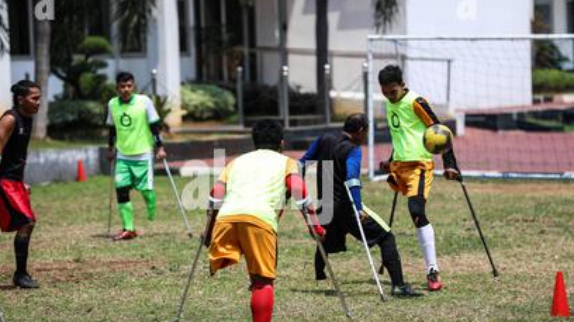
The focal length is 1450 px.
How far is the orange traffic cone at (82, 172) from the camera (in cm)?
2498.4
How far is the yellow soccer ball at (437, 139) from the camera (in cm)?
1303.1
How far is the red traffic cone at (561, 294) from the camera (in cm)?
1179.7
